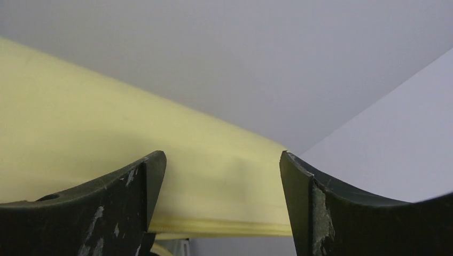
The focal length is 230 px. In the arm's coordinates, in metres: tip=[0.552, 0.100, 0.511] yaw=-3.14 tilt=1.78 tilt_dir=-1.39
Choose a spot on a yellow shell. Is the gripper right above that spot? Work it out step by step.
Yellow shell: at (80, 117)
Going straight down, the gripper lands at: (192, 183)
Error right in the picture: about -0.084 m
Error up in the picture: about 0.016 m
Picture right, in the arm's axes = (cos(yaw), sin(yaw)) = (cos(-3.14), sin(-3.14)) = (-1.000, -0.002)
Picture up, in the arm's axes = (-sin(yaw), cos(yaw)) = (0.002, -1.000)
Move = error right * picture right + error up * picture up = -0.084 * (-1.000, -0.002) + 0.016 * (0.002, -1.000) = (0.084, -0.016) m
Target = tip + move = (0.552, 0.100) + (0.084, -0.016) = (0.636, 0.084) m
Distance to move = sqrt(0.084^2 + (-0.016)^2) = 0.086 m
Lined up (within 0.02 m)? 0.086 >= 0.02, so no
